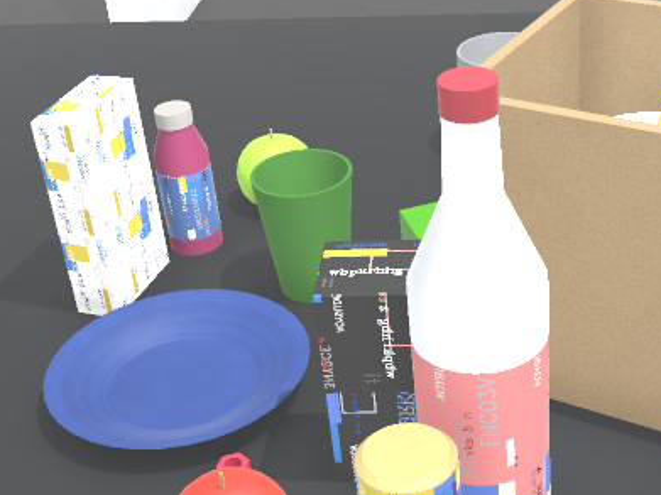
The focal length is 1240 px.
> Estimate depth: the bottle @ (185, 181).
40.8in
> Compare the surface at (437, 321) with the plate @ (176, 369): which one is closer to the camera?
the surface at (437, 321)
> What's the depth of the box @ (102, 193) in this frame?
37.7in
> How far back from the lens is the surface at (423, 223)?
39.4in
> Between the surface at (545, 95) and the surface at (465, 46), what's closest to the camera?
the surface at (545, 95)
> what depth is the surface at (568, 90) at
36.5in
